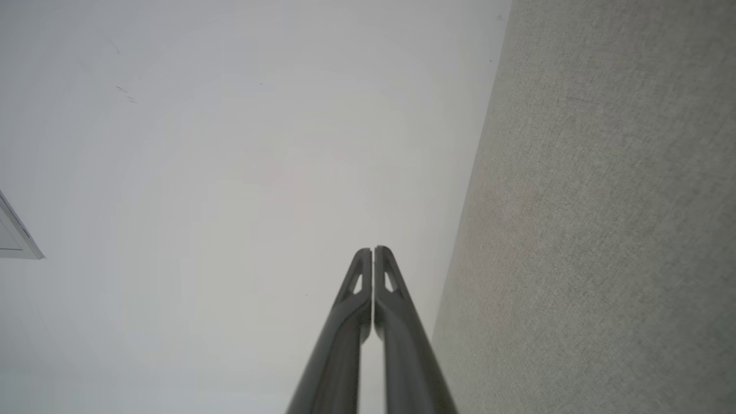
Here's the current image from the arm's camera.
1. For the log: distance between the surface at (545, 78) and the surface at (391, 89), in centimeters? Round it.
33
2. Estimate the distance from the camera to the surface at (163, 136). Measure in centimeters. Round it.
53
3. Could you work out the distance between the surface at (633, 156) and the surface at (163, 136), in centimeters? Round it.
65
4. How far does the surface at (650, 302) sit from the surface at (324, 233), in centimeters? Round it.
54
